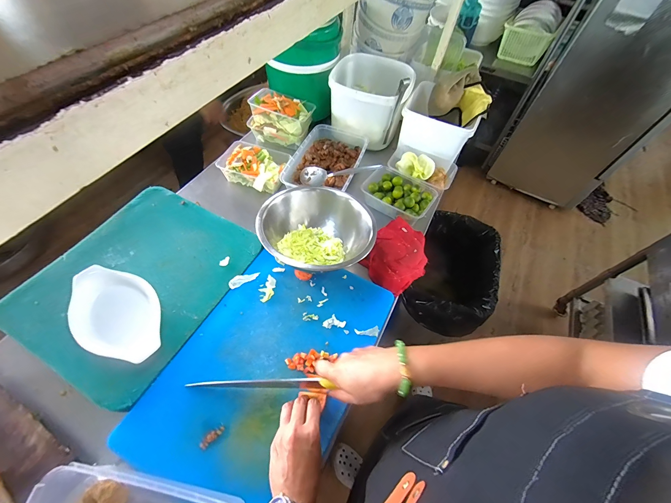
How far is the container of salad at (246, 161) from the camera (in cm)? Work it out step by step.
Opposite edges: (215, 162), (280, 184)
Real size across the line of sight ≈ 18.7 cm
Apparent size = √((280 - 215)² + (184 - 162)²) = 69 px
Focal length ≈ 280 px
Depth = focal length · real size / apparent size = 280 · 18.7 / 69 = 75.9 cm
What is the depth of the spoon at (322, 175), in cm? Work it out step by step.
Opposite edges: (302, 170), (382, 167)
Real size across the line of sight ≈ 20.3 cm
Apparent size = √((382 - 302)² + (170 - 167)²) = 80 px
Depth = focal length · real size / apparent size = 280 · 20.3 / 80 = 71.0 cm
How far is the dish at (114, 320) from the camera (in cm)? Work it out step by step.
Opposite edges: (114, 269), (114, 358)
Real size across the line of sight ≈ 16.2 cm
Apparent size = 358 - 269 = 89 px
Depth = focal length · real size / apparent size = 280 · 16.2 / 89 = 51.0 cm
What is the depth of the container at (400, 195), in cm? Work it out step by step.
Opposite edges: (364, 181), (429, 209)
Real size across the line of sight ≈ 18.4 cm
Apparent size = √((429 - 364)² + (209 - 181)²) = 71 px
Depth = focal length · real size / apparent size = 280 · 18.4 / 71 = 72.6 cm
